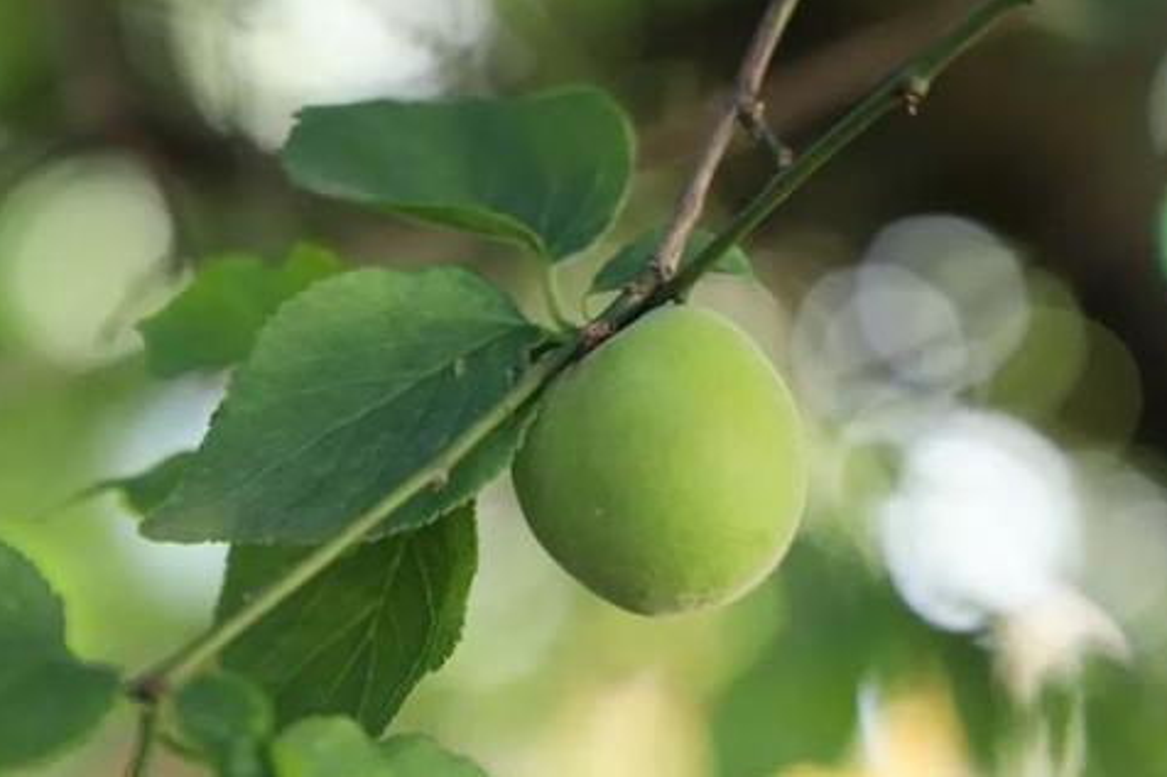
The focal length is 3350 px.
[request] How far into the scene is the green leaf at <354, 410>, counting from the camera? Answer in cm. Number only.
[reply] 36.8
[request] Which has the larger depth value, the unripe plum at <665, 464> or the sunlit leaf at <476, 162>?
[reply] sunlit leaf
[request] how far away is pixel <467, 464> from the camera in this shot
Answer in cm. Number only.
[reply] 36.2
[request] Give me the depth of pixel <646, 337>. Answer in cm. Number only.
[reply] 36.2
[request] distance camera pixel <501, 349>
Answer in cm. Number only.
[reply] 37.4
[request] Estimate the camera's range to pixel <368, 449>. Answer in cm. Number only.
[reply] 36.4
